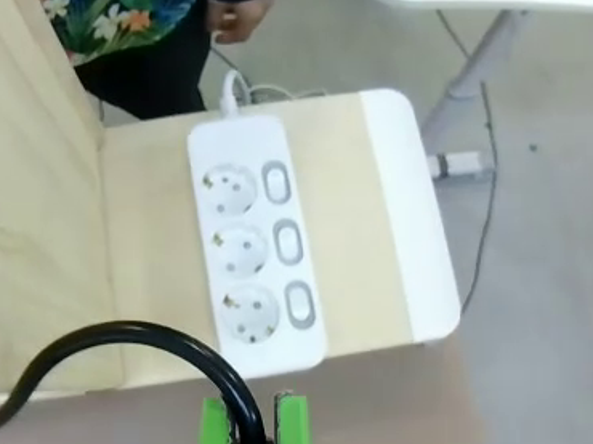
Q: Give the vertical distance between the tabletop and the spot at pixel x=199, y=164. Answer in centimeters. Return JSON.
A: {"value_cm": 9.1}
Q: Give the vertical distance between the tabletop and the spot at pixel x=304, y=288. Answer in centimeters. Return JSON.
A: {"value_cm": 9.0}
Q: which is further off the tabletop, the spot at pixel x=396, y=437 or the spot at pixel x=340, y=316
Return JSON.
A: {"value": "spot at pixel x=340, y=316"}
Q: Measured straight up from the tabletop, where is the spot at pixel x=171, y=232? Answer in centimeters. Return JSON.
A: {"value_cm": 5.0}
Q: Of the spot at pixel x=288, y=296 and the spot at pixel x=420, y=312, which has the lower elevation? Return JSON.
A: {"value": "spot at pixel x=420, y=312"}
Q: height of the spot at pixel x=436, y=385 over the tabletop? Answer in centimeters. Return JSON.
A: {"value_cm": 0.0}
